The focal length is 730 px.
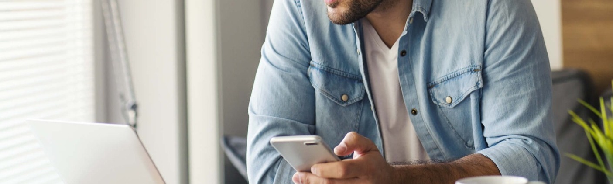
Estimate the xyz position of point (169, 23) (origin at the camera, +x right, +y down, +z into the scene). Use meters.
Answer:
(-0.51, -0.26, 2.75)

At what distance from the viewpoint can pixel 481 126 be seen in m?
1.44

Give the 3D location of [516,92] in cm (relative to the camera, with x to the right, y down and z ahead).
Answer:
(39, 0, 136)

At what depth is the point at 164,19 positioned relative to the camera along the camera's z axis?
2747mm

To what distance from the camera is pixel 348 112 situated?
5.07ft

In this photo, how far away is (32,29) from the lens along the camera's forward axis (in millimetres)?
2284

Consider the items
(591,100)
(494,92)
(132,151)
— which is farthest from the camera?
(591,100)

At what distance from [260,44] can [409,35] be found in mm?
1394

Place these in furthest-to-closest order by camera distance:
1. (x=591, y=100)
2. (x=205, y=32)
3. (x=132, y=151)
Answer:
1. (x=205, y=32)
2. (x=591, y=100)
3. (x=132, y=151)

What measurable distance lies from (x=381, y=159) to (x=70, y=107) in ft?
5.34

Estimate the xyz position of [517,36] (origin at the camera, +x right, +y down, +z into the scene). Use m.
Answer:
(0.40, -0.11, 1.39)

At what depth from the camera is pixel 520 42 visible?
1383 mm

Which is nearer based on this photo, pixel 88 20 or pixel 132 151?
pixel 132 151

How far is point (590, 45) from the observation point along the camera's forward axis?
2311 millimetres

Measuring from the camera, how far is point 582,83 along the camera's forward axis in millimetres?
2161

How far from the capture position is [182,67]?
280cm

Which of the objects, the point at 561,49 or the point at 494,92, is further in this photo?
the point at 561,49

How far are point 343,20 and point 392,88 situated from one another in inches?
7.2

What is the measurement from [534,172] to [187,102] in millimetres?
1781

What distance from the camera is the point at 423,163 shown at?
4.18ft

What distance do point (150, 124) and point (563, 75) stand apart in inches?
60.3

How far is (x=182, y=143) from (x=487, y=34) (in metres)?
1.66

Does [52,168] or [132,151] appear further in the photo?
[52,168]
